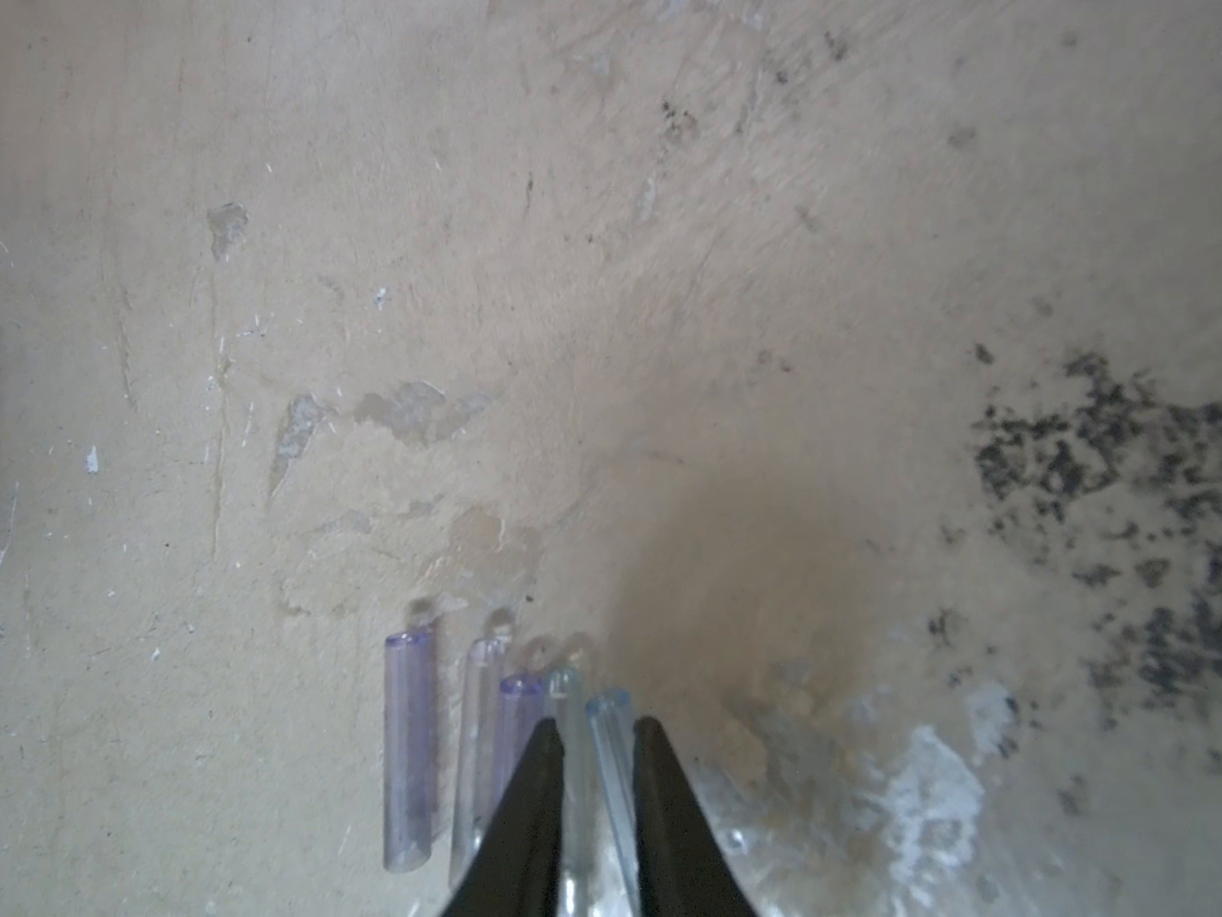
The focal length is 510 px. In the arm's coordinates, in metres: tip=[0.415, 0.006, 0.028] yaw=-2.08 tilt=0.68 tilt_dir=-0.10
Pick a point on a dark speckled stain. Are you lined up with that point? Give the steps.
Dark speckled stain: at (1172, 555)
Spot straight below the gripper: (596, 750)
Error right in the picture ≈ 0.096 m
Error up in the picture ≈ 0.034 m
Picture right, in the arm's axes = (cos(yaw), sin(yaw)) = (cos(-2.08), sin(-2.08)) = (-0.487, -0.873)
Picture up, in the arm's axes = (-sin(yaw), cos(yaw)) = (0.873, -0.487)
Move = error right · picture right + error up · picture up = 0.096 · (-0.487, -0.873) + 0.034 · (0.873, -0.487) = (-0.017, -0.100) m
Target = tip + move = (0.415, 0.006) + (-0.017, -0.100) = (0.398, -0.094) m
Distance to move = √((-0.017)² + (-0.100)²) = 0.101 m
Lined up (within 0.02 m)? 0.101 ≥ 0.02, so no
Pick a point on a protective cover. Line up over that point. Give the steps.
Protective cover: at (411, 753)
Spot straight below the gripper: (596, 750)
Error right in the picture ≈ -0.052 m
Error up in the picture ≈ -0.012 m
Picture right, in the arm's axes = (cos(yaw), sin(yaw)) = (cos(-2.08), sin(-2.08)) = (-0.487, -0.873)
Picture up, in the arm's axes = (-sin(yaw), cos(yaw)) = (0.873, -0.487)
Move = error right · picture right + error up · picture up = -0.052 · (-0.487, -0.873) + (-0.012) · (0.873, -0.487) = (0.015, 0.051) m
Target = tip + move = (0.415, 0.006) + (0.015, 0.051) = (0.430, 0.057) m
Distance to move = √(0.015² + 0.051²) = 0.053 m
Lined up already (within 0.02 m)? 0.053 ≥ 0.02, so no
